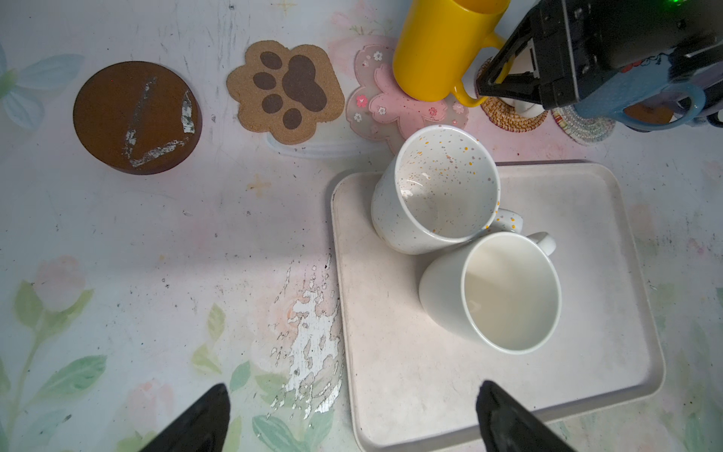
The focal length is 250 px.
I need the distance between the fingertips and the bare pink flower coaster at (385, 115). Report lengths in m. Format: JSON
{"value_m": 0.282}

0.06 meters forward along the gripper axis — would that still leave it short of the tray at (418, 372)? Format: JSON
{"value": true}

Looking at the image, how far left or right of the fingertips is the plain white mug at (463, 300)? Report lengths in m. Format: JSON Positive means right.
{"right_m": 0.075}

Euclidean distance, fingertips → the speckled mug at (435, 201)? Report lengths in m. Format: JSON
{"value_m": 0.230}

Before grasping the tray at (418, 372), does the gripper need to go left? Format: JSON
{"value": false}

Would the gripper still be short of the plain white mug at (463, 300) after advancing 0.06 meters in the direction it points? Format: JSON
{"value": true}

